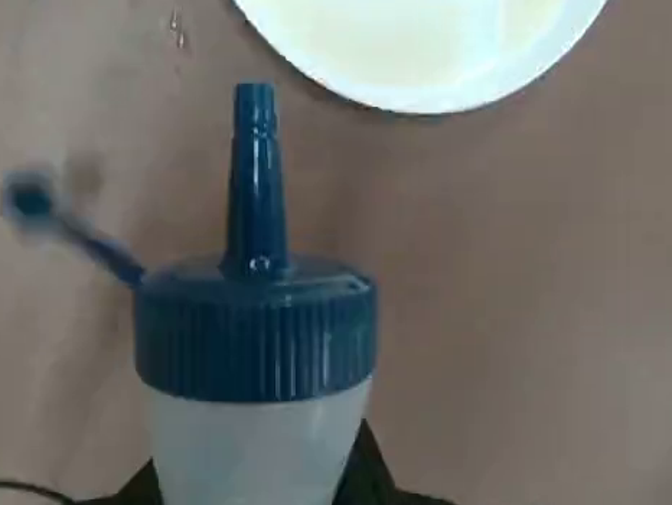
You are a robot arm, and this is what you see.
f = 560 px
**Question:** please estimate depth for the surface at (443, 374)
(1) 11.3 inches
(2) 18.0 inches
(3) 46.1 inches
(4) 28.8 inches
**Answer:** (1)

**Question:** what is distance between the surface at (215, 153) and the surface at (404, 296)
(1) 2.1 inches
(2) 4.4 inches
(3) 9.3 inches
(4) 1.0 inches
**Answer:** (2)

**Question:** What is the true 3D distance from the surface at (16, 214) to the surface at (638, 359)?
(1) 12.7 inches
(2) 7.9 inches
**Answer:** (1)

